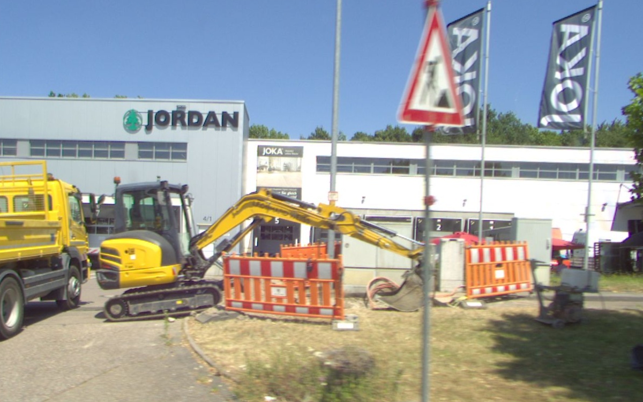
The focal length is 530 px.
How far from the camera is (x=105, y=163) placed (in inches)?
1369

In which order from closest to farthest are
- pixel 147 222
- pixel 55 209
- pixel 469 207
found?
pixel 147 222
pixel 55 209
pixel 469 207

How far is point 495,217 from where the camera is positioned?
41611mm

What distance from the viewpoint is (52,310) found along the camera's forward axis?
10724 mm

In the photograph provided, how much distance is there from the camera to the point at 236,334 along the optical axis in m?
7.58

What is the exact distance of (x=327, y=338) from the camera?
7.43 meters

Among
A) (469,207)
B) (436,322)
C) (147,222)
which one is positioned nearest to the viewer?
(436,322)

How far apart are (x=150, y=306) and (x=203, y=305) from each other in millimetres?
948

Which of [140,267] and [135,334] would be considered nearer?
[135,334]

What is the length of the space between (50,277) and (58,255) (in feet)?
1.95

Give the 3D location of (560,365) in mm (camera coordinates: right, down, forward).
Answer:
(2618, 1764, 6096)

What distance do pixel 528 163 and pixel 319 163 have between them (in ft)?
53.1

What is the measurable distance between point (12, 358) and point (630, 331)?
8560 mm

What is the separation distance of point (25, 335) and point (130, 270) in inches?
80.5

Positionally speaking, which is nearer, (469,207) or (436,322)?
(436,322)

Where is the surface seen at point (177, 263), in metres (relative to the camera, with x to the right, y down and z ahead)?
(-2.71, 1.12, 9.56)

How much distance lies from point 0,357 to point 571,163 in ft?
140

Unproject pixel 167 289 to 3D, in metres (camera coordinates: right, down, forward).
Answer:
(-2.90, 1.58, 9.50)

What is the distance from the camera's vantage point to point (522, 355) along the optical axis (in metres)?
6.56

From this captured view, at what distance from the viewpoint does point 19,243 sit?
320 inches

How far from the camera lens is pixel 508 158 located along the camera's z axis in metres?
41.9

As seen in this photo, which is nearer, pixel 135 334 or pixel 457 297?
pixel 135 334

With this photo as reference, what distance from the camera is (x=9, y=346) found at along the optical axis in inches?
280
